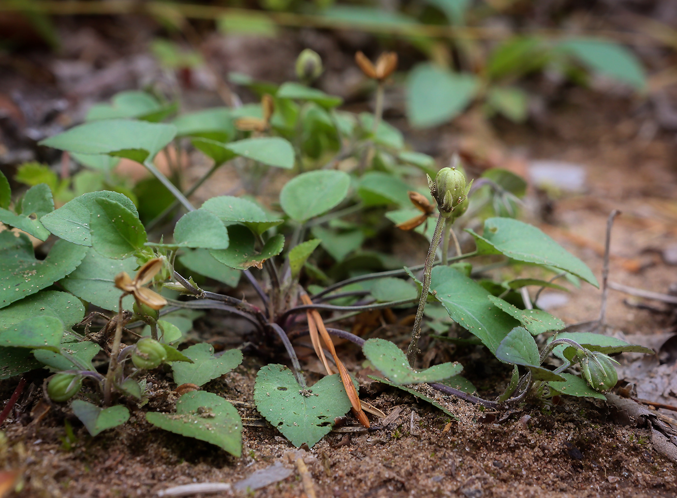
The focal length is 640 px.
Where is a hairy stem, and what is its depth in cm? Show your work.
Location: (424, 290)
Edge pixels: (409, 364), (441, 215)
Size in pixels = √((441 - 409)² + (364 - 215)²) = 152 px
True size ≈ 2.6 cm
Depth = focal length × true size / size in pixels = 640 × 2.6 / 152 = 10.9 cm
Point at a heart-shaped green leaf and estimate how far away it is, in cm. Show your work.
Location: (116, 138)
Edge pixels: (40, 142), (175, 134)
Size in pixels = √((175 - 40)² + (142 - 134)²) = 135 px
True size ≈ 2.9 cm
Depth = focal length × true size / size in pixels = 640 × 2.9 / 135 = 13.7 cm
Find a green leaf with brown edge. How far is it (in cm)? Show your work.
Location: (528, 246)
Edge pixels: (468, 228), (598, 284)
Size in pixels = √((598 - 468)² + (284 - 228)²) = 142 px
True size ≈ 2.8 cm
Depth = focal length × true size / size in pixels = 640 × 2.8 / 142 = 12.6 cm
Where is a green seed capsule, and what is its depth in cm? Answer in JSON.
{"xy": [599, 371], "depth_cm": 10.7}
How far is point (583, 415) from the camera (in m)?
0.115
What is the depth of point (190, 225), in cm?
10.6
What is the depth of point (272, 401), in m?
0.111
